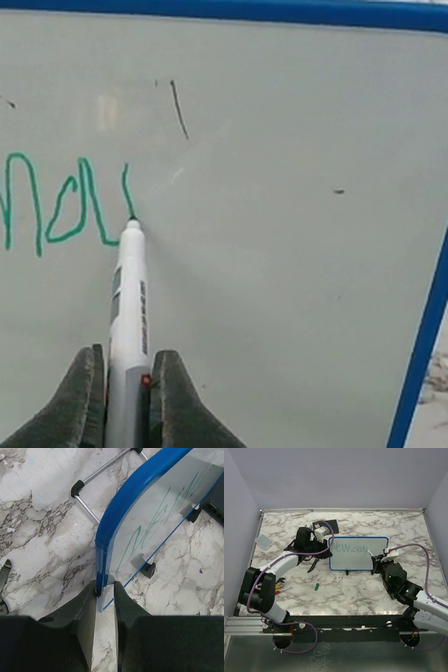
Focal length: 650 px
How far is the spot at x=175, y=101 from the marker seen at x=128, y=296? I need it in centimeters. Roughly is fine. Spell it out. Six centimetres
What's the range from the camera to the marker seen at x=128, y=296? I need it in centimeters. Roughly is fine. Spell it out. Seventeen centimetres
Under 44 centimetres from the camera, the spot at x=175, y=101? Yes
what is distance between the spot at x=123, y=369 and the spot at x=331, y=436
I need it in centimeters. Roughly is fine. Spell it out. Fifteen centimetres
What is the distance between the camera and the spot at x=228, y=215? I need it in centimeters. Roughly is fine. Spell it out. Twenty-one centimetres
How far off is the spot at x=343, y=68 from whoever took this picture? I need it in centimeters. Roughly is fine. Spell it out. Eighteen centimetres
